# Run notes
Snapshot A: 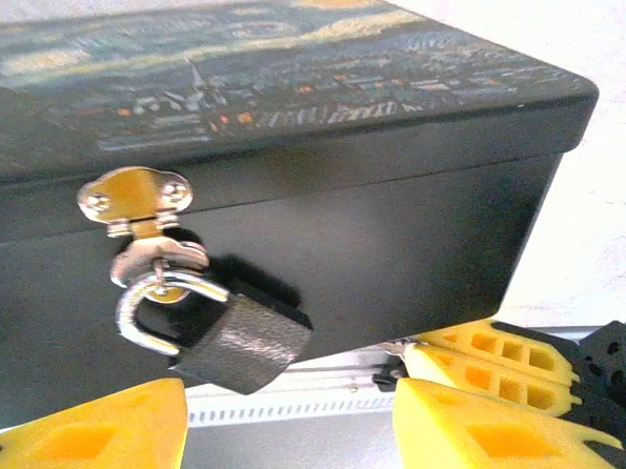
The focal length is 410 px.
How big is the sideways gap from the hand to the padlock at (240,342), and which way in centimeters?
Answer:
Left by 1.3 cm.
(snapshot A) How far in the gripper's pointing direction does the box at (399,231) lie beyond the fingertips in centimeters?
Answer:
Around 3.8 cm.
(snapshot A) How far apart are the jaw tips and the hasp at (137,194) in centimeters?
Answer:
Around 5.7 cm.
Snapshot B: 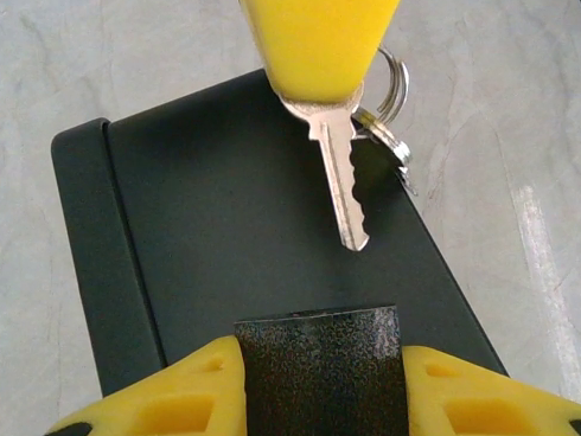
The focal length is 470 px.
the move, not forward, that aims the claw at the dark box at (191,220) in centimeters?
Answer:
Left by 3.5 cm / up by 1.5 cm.
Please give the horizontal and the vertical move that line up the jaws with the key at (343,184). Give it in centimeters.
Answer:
Right by 0.2 cm / up by 3.8 cm.
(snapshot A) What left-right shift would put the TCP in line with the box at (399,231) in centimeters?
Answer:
Right by 3.1 cm.
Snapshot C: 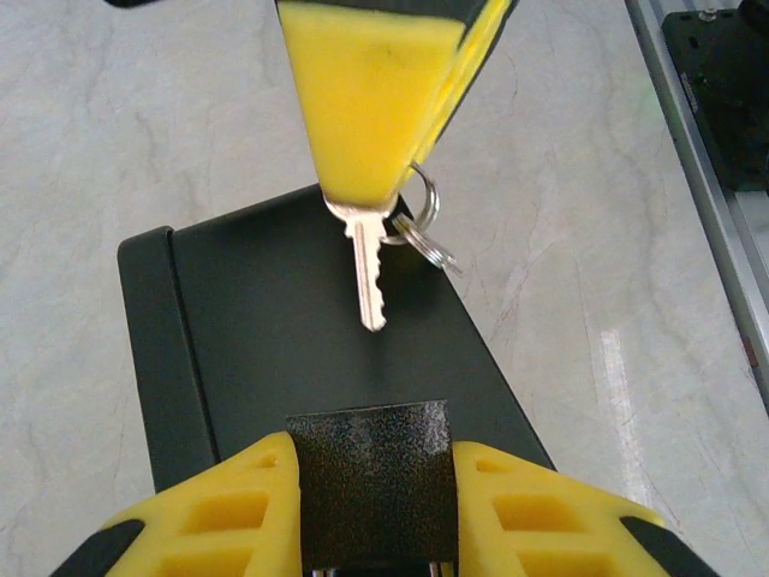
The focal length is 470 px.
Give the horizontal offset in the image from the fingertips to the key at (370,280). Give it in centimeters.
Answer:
Left by 0.2 cm.
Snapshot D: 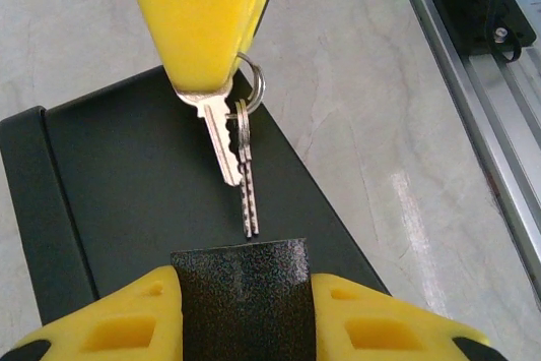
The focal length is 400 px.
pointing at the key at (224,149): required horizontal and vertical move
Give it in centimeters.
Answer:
Left by 0.7 cm / up by 2.5 cm.
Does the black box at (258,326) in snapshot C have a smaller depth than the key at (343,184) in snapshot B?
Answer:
No.
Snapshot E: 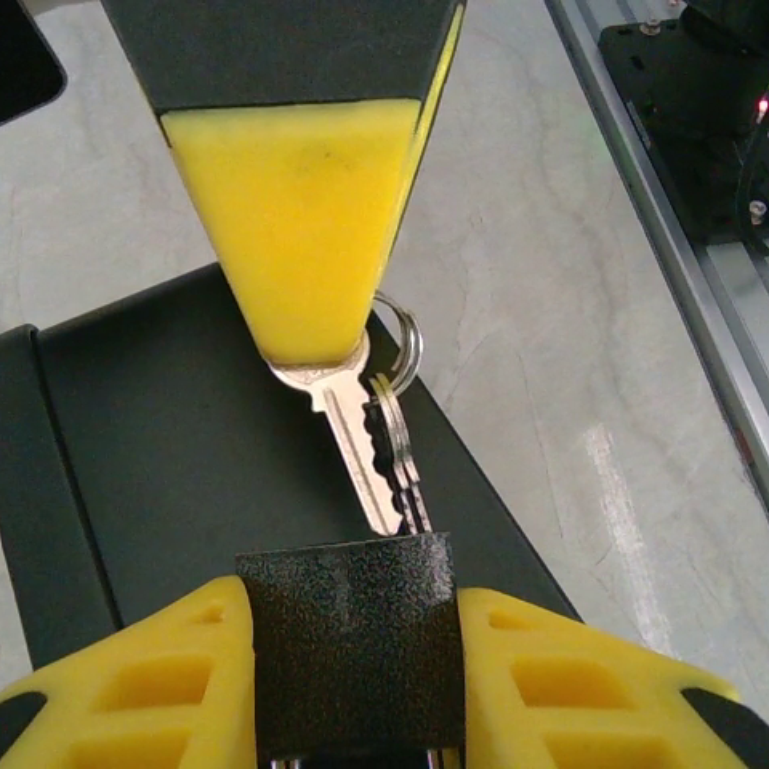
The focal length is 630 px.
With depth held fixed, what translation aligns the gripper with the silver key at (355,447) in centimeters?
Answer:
Left by 0.1 cm / up by 2.2 cm.
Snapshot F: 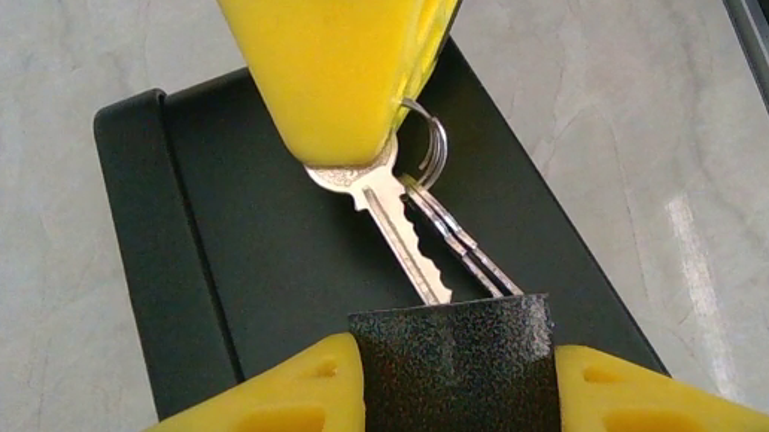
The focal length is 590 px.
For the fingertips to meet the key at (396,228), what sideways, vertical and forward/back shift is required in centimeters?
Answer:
Left by 1.2 cm / up by 1.8 cm / forward by 1.6 cm.
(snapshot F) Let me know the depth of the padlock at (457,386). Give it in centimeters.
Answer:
Around 8.4 cm.
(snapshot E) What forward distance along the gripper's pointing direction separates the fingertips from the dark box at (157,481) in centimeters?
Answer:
Around 3.2 cm.
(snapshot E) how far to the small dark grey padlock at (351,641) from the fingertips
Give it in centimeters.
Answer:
Around 0.9 cm.
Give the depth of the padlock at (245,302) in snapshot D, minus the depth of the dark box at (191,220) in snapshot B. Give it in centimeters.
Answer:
-3.3 cm.
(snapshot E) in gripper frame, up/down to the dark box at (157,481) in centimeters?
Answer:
Up by 0.4 cm.
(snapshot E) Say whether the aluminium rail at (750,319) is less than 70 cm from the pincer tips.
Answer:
Yes.
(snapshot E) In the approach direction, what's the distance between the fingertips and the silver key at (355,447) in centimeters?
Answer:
Around 1.4 cm.
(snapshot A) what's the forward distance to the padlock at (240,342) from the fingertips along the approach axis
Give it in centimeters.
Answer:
Around 2.0 cm.
